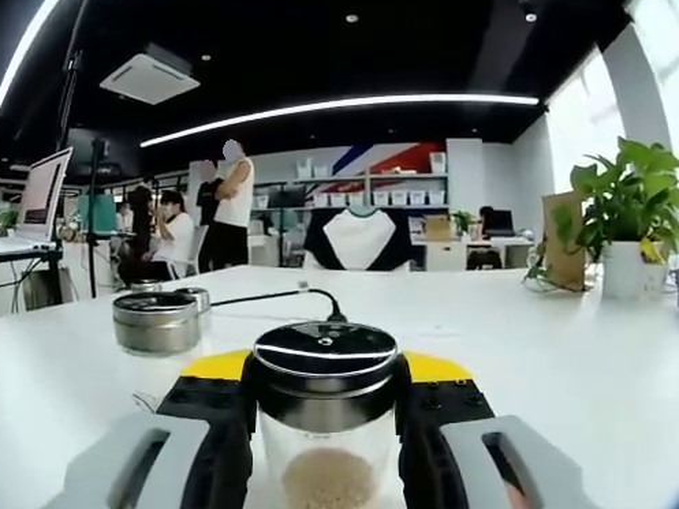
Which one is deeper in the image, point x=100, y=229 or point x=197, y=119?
point x=197, y=119
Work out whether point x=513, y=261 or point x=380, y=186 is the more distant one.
point x=380, y=186
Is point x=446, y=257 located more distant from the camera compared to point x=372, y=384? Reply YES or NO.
YES
